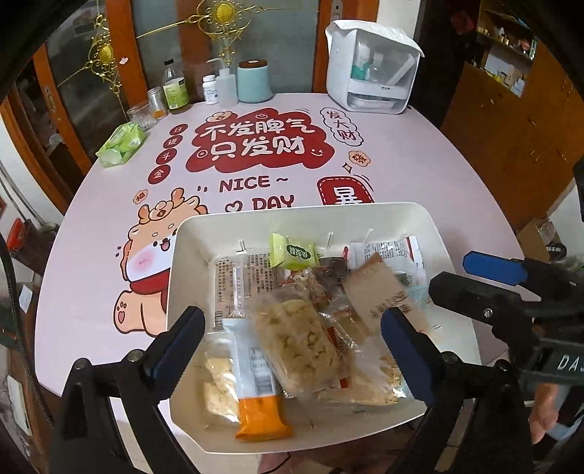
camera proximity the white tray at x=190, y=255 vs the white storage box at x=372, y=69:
the white tray
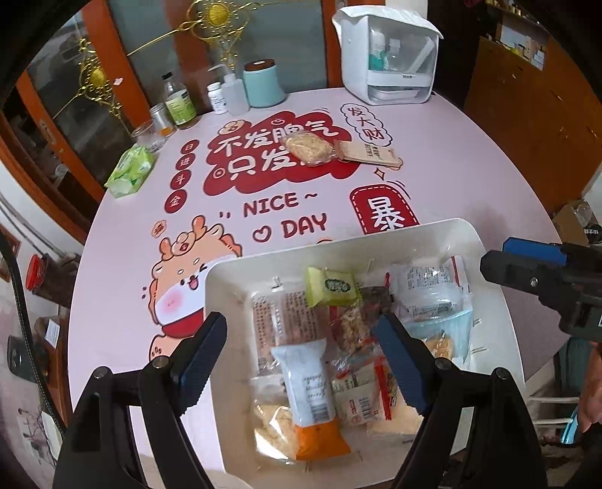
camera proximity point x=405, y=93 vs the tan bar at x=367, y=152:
the tan bar at x=367, y=152
